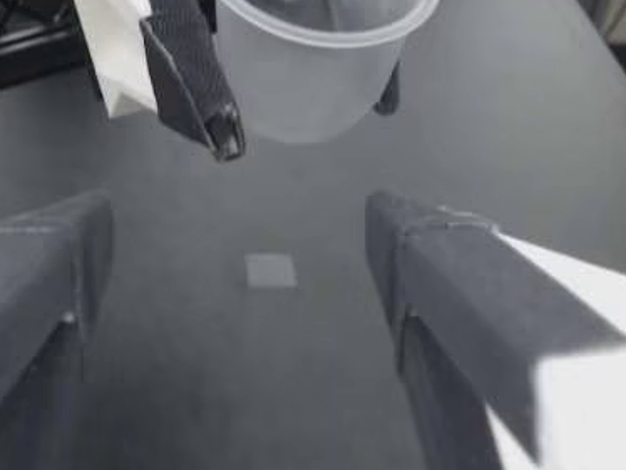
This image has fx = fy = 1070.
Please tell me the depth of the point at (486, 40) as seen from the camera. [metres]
About 0.589 metres from the camera.

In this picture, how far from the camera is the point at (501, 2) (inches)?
About 24.6 inches from the camera.

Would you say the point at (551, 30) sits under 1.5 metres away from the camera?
Yes.

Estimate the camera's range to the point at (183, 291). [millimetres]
411 millimetres or so.

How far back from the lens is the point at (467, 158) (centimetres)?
Approximately 50.1 centimetres.

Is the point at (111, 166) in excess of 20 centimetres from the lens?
Yes.

